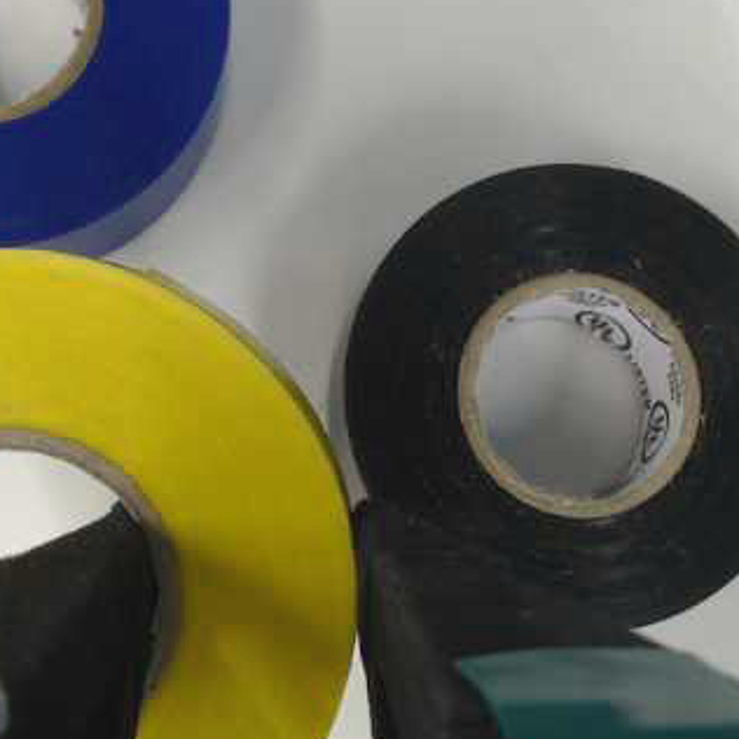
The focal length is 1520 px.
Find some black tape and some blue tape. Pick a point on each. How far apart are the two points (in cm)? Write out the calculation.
Black tape: pixel (408, 380), depth ≈ 22.1 cm
Blue tape: pixel (146, 57), depth ≈ 22.5 cm
Difference in the image plane ≈ 6.2 cm
Depth difference = 22.5 − 22.1 = 0.4 cm
Straight-line distance = √(difference in the image plane² + depth difference²) = √(6.2² + 0.4²) = 6.2 cm
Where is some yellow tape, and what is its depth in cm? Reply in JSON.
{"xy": [244, 452], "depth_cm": 14.1}
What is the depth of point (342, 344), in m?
0.243
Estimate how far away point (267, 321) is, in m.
0.242
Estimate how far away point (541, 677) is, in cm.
9.9
